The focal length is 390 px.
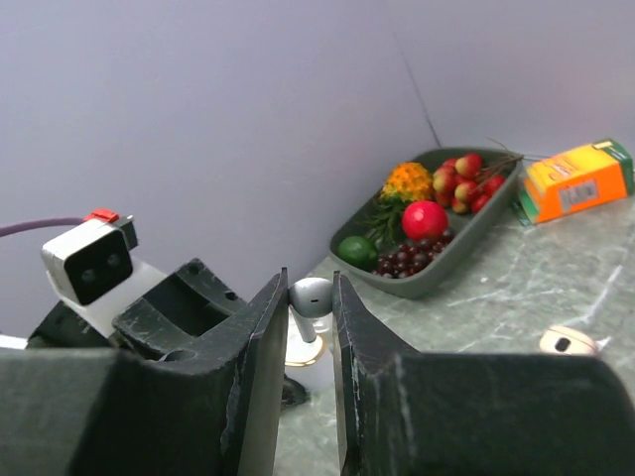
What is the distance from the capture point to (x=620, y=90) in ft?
1.861

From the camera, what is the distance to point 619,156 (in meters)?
0.560

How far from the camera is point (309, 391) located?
0.215 metres

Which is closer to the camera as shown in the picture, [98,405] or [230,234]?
[98,405]

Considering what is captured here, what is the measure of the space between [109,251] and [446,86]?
0.767 meters

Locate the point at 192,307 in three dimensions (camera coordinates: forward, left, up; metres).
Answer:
(0.266, 0.090, -0.049)

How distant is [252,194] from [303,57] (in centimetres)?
28.1

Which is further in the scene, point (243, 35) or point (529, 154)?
point (529, 154)

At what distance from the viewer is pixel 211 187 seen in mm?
719

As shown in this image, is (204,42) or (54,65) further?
(204,42)

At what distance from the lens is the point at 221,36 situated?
66.2cm

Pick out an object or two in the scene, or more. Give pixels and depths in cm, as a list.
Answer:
- white earbud (313, 296): 14.7 cm
- open case (317, 360): 21.0 cm
- small tan rounded case (568, 342): 44.2 cm

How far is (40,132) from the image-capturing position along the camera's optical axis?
0.573 meters

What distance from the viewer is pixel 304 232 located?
2.757 ft

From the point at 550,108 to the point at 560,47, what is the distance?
110 mm

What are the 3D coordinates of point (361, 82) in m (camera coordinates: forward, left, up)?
(0.818, -0.077, 0.322)

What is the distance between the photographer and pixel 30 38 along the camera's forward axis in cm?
54.2

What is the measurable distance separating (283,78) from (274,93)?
0.033 m
